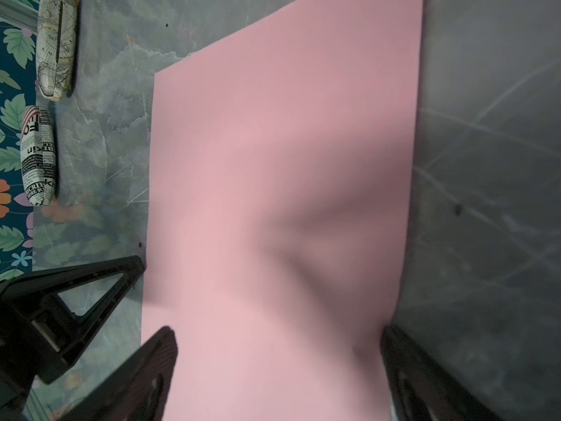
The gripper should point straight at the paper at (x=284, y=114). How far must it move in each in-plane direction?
0.5 cm to the right and 7.2 cm up
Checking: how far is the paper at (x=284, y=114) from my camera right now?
about 12.4 cm
